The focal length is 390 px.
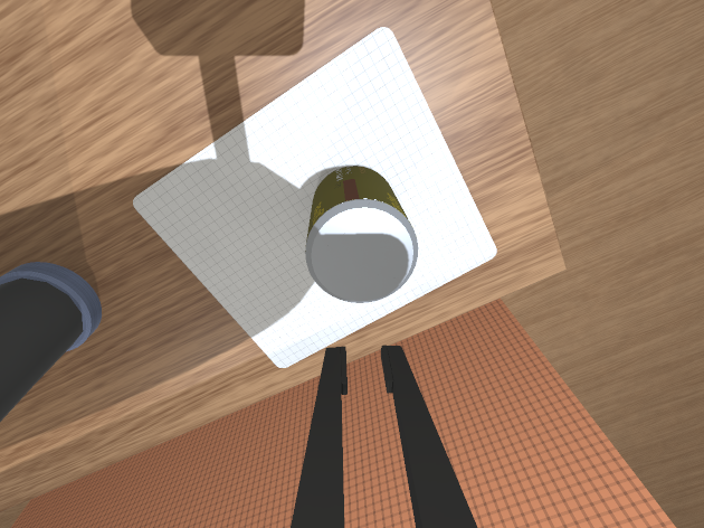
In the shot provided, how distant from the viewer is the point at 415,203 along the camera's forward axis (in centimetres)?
35.2

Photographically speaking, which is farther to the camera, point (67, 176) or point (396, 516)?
point (396, 516)

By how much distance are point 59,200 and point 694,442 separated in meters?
2.39

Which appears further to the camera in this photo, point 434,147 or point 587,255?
point 587,255

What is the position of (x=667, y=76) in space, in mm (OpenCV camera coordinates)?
(863, -511, 1069)

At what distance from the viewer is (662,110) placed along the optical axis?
110.6 cm

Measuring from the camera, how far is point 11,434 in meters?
0.45

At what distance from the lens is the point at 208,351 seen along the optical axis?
0.41m

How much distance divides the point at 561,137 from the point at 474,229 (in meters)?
0.96

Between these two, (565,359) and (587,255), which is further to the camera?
(565,359)

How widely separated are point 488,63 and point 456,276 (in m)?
0.19

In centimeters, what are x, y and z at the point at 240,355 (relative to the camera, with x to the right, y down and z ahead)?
(-11.9, 9.8, 41.8)

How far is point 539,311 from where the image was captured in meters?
1.38

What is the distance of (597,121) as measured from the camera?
3.644 ft

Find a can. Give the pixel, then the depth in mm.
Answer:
(359, 237), 246 mm

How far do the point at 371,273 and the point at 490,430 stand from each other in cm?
55.5

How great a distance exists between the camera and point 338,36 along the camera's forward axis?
0.969 feet

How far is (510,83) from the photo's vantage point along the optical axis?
31.5cm
